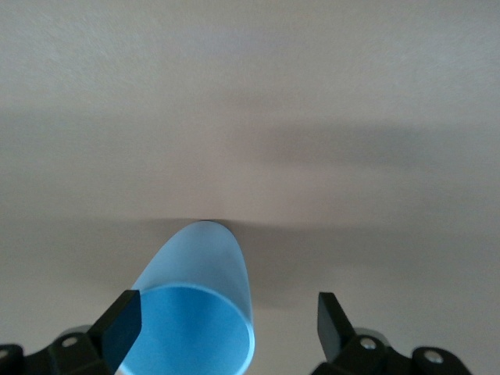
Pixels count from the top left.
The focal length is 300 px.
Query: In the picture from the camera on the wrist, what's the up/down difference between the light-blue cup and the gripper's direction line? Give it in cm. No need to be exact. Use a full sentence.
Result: In the eye-in-hand camera, the up/down gap between the gripper's aim and the light-blue cup is 5 cm down.
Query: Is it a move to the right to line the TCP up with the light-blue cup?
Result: no
